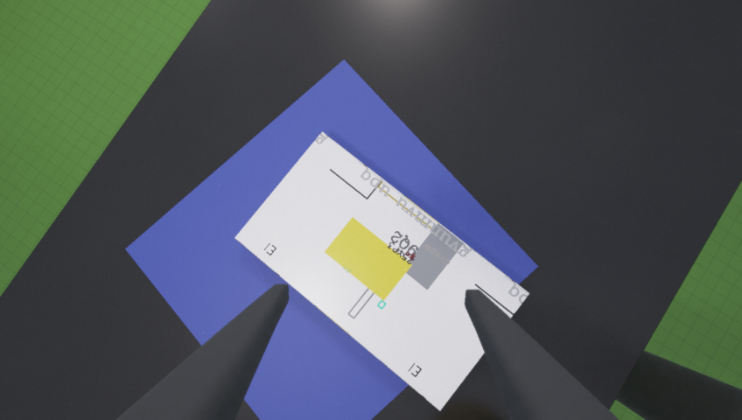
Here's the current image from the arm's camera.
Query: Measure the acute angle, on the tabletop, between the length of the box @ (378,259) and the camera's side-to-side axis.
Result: approximately 39°
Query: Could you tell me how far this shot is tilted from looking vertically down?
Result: approximately 6°
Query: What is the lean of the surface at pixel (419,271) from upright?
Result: approximately 90°
